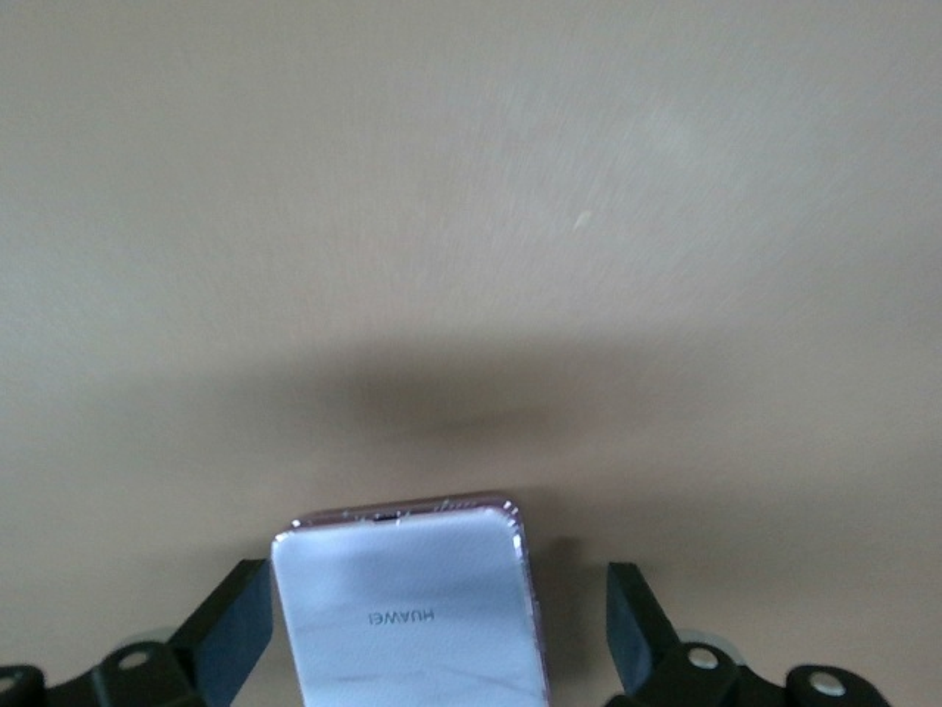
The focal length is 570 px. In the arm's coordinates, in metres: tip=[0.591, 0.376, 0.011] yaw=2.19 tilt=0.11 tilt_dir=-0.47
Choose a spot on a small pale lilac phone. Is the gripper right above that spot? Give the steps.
Small pale lilac phone: at (405, 610)
Where the gripper would land: (439, 575)
Offset right in the picture ≈ -0.009 m
Offset up in the picture ≈ -0.009 m
Picture right, in the arm's axes = (cos(yaw), sin(yaw)) = (cos(2.19), sin(2.19)) = (-0.580, 0.814)
Picture up, in the arm's axes = (-sin(yaw), cos(yaw)) = (-0.814, -0.580)
Move = offset right × picture right + offset up × picture up = -0.009 × (-0.580, 0.814) + (-0.009) × (-0.814, -0.580) = (0.013, -0.002) m
New position = tip + move = (0.591, 0.376) + (0.013, -0.002) = (0.604, 0.374) m
Length of the move = √(0.013² + (-0.002)²) = 0.013 m
Lined up (within 0.02 m)? 0.013 < 0.02, so yes
